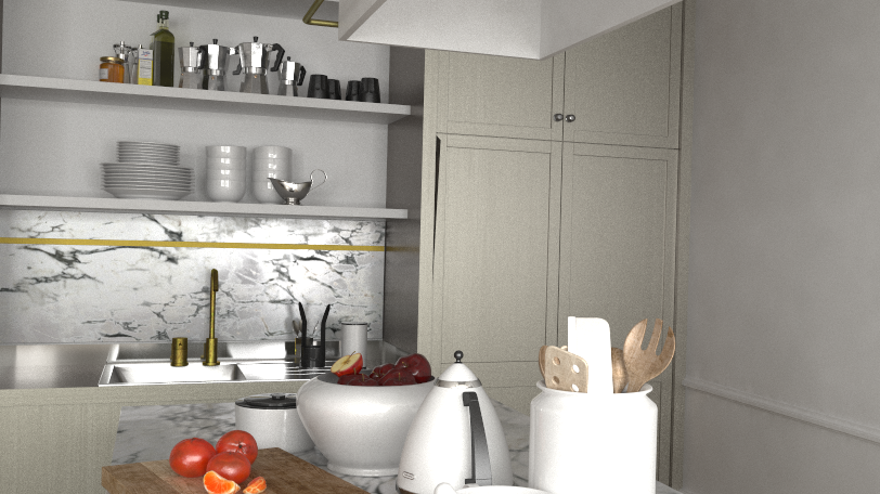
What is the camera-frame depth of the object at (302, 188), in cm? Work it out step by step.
Edge pixels: (271, 184), (327, 176)
Actual span across the line of sight ≈ 20.2 cm
Apparent span = √((327 − 271)² + (184 − 176)²) = 57 px
Focal length ≈ 960 px
Depth = focal length × actual span ÷ apparent span = 960 × 20.2 ÷ 57 = 340.2 cm
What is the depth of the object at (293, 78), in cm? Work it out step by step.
Edge pixels: (289, 56), (286, 96)
Actual span across the line of sight ≈ 14.3 cm
Apparent span = √((289 − 286)² + (96 − 56)²) = 40 px
Depth = focal length × actual span ÷ apparent span = 960 × 14.3 ÷ 40 = 343.2 cm
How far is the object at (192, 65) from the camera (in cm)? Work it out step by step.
Edge pixels: (192, 42), (192, 88)
Actual span across the line of sight ≈ 15.4 cm
Apparent span = 88 − 42 = 46 px
Depth = focal length × actual span ÷ apparent span = 960 × 15.4 ÷ 46 = 321.4 cm
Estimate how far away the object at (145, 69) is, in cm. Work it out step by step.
Edge pixels: (145, 48), (144, 85)
Actual span across the line of sight ≈ 12.7 cm
Apparent span = √((145 − 144)² + (85 − 48)²) = 37 px
Depth = focal length × actual span ÷ apparent span = 960 × 12.7 ÷ 37 = 329.5 cm
